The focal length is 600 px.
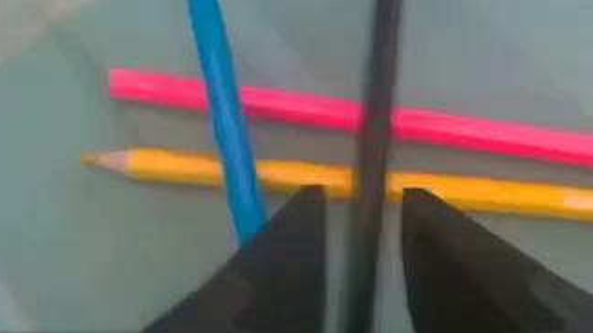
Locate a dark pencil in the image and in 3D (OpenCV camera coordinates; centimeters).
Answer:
(383, 11), at (2.2, -4.0, 14.9)

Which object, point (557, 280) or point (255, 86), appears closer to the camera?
point (557, 280)

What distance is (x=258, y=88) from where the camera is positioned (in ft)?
0.477

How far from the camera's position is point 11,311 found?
14.1cm

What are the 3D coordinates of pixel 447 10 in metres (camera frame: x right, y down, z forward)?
(0.039, -0.040, 0.150)

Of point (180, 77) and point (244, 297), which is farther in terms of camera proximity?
point (180, 77)

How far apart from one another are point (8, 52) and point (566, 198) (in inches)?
5.54

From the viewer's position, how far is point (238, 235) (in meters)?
0.130

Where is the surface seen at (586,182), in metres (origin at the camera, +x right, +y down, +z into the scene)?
(0.069, 0.004, 0.139)

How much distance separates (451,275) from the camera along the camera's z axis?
0.249 feet

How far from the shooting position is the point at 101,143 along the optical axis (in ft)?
0.483

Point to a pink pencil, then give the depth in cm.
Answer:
(463,132), 13.6 cm

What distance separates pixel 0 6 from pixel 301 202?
109mm

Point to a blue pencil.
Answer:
[216,68]

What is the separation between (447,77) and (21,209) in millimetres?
108

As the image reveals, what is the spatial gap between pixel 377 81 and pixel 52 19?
0.280 feet

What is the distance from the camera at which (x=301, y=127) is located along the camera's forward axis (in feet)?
0.468

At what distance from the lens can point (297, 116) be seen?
0.458 feet

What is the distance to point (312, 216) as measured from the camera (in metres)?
0.088
